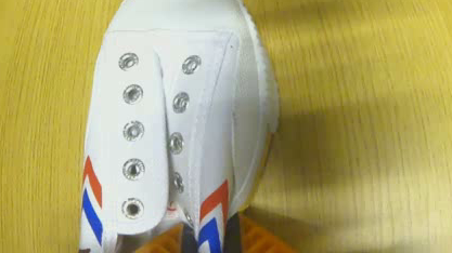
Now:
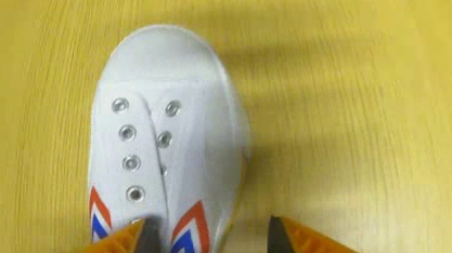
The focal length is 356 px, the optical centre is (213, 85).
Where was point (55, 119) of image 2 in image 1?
[32, 141]
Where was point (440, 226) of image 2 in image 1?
out of view
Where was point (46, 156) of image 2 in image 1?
[25, 181]
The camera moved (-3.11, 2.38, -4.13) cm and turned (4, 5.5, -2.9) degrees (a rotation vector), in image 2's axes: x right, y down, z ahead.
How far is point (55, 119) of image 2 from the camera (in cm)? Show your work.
Match in image 1: (32, 141)
Lens distortion: too large to triangulate
Estimated depth ~ 24.8 cm
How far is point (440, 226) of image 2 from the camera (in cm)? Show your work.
Match in image 1: out of view, so can't triangulate
Estimated depth ~ 16.6 cm
